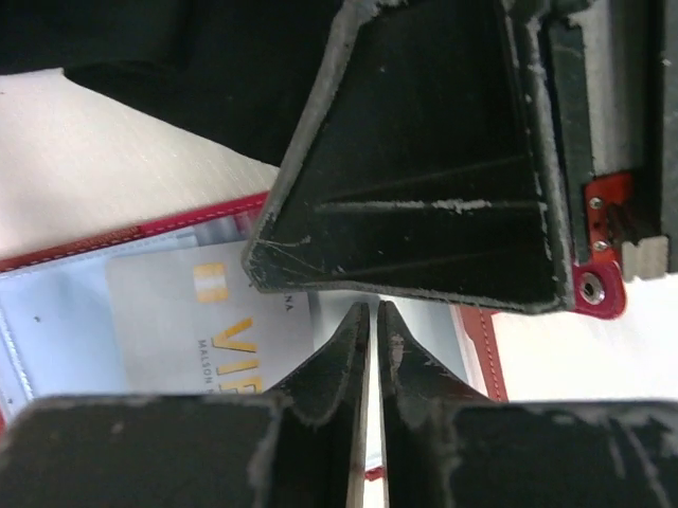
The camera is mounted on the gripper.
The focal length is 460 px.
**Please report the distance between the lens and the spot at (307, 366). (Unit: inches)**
The camera is 3.7 inches from the spot at (307, 366).

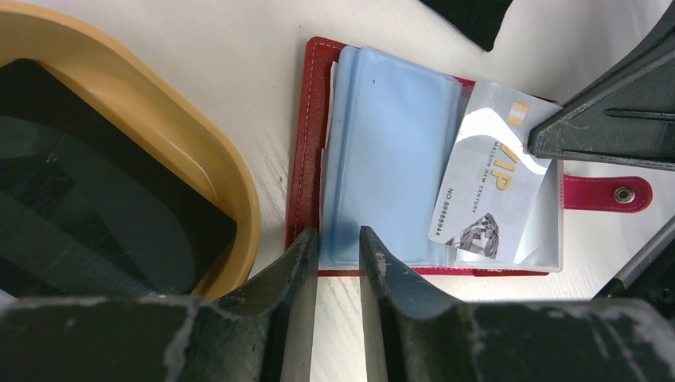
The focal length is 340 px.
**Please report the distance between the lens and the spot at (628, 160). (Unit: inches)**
The camera is 6.4 inches from the spot at (628, 160).

